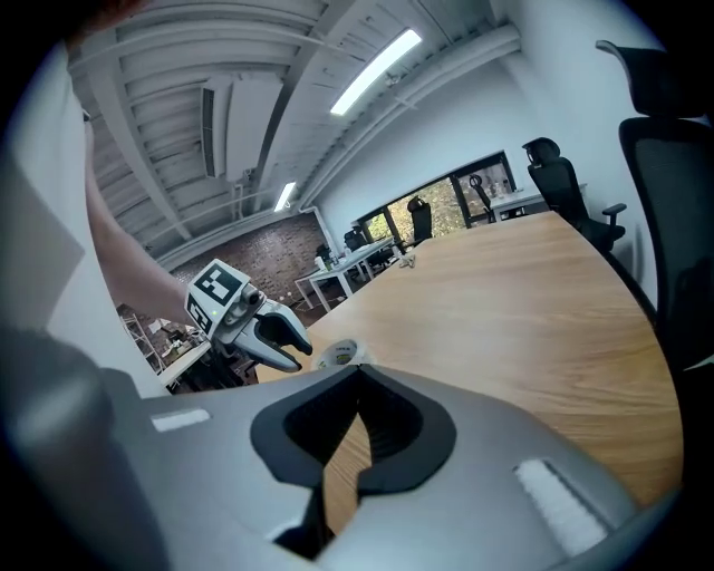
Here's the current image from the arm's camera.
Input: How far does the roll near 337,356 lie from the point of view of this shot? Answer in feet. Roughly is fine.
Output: 1 foot.
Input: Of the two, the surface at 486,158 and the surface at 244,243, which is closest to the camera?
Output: The surface at 486,158.
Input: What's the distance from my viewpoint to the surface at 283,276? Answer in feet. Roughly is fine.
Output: 13 feet.
